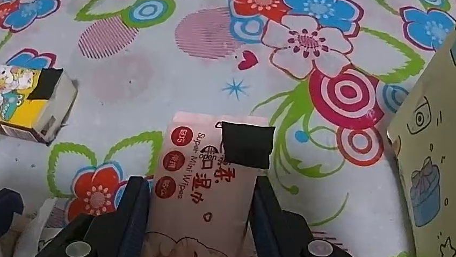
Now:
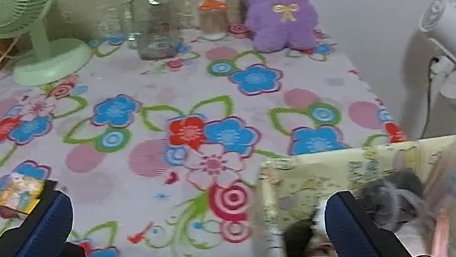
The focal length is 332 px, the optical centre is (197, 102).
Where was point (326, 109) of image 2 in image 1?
out of view
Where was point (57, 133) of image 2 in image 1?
[67, 11]
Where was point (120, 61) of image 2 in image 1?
out of view
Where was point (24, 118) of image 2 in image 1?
[24, 0]
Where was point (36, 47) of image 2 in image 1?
out of view
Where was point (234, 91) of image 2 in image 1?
out of view
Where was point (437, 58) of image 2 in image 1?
out of view
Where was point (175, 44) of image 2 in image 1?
out of view
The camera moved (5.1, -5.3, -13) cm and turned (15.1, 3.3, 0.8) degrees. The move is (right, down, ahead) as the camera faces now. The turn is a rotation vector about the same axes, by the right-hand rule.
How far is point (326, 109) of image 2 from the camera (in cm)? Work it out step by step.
Same point in image 1: out of view, so can't triangulate
Depth by eye ≈ 44.0 cm
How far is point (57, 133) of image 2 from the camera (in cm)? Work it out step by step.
Same point in image 1: (67, 11)
Lens distortion: too large to triangulate
Depth by eye ≈ 44.8 cm
